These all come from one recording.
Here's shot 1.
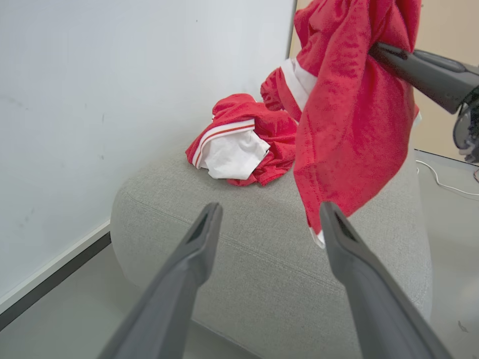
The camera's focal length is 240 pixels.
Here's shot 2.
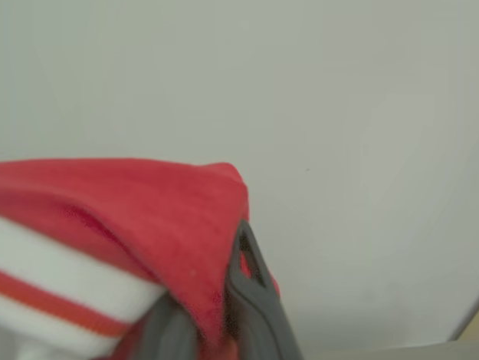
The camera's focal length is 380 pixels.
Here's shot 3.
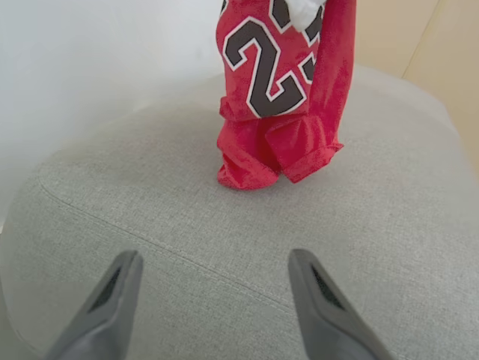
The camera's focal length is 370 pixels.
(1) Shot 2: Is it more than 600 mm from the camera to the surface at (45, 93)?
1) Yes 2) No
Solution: 2
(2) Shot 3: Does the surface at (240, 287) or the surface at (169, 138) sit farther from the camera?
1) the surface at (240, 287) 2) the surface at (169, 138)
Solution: 2
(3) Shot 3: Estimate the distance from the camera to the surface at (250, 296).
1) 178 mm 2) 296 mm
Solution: 2
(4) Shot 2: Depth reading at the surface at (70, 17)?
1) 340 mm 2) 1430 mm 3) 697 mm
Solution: 1
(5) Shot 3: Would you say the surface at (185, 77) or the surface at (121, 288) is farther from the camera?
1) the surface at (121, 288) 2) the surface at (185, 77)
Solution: 2
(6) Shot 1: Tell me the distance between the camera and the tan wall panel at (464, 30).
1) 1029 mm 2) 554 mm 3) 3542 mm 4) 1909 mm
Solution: 1
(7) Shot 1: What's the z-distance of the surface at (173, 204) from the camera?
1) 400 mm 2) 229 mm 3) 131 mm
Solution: 1
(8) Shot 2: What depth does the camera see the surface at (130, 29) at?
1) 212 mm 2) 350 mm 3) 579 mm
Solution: 2
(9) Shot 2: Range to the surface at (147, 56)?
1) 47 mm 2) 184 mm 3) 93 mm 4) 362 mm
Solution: 4
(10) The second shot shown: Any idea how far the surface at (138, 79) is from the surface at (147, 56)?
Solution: 23 mm.
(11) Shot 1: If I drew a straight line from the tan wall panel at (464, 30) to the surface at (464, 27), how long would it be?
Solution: 11 mm.
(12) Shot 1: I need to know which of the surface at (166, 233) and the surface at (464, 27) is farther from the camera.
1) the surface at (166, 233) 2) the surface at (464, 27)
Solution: 2
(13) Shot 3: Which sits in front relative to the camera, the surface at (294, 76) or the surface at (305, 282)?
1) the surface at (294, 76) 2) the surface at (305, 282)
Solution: 2
